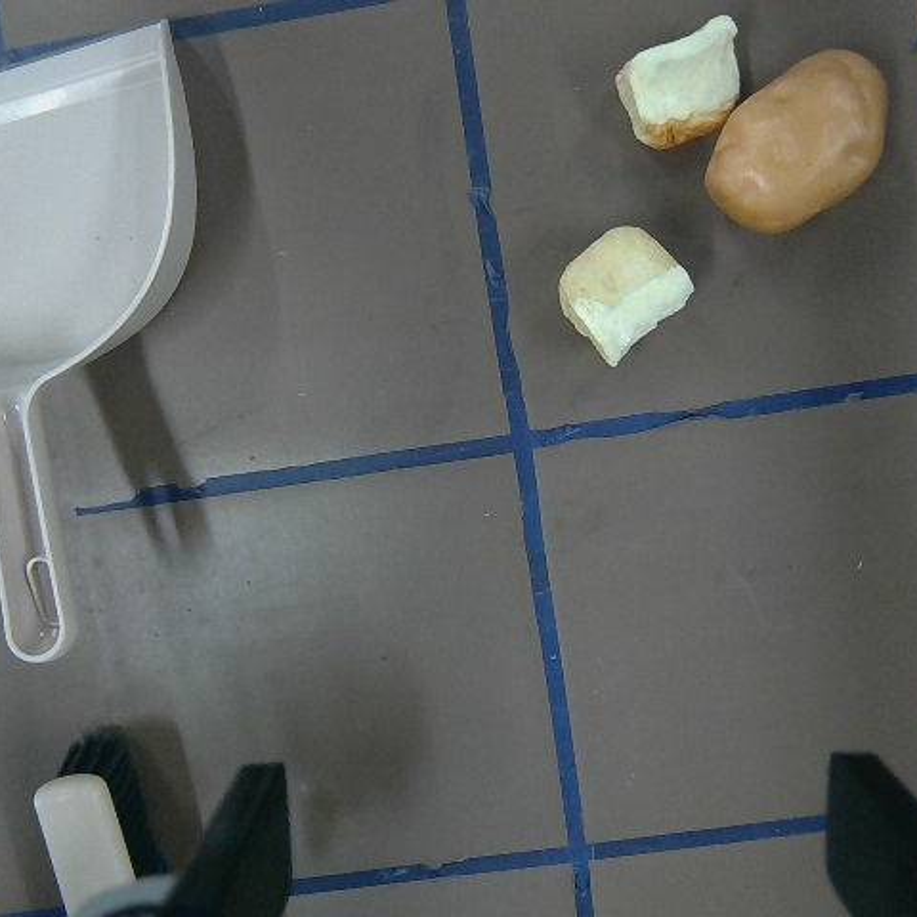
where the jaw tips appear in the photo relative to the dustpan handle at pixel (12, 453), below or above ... Below.
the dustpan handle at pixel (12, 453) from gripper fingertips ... 0.36 meters.
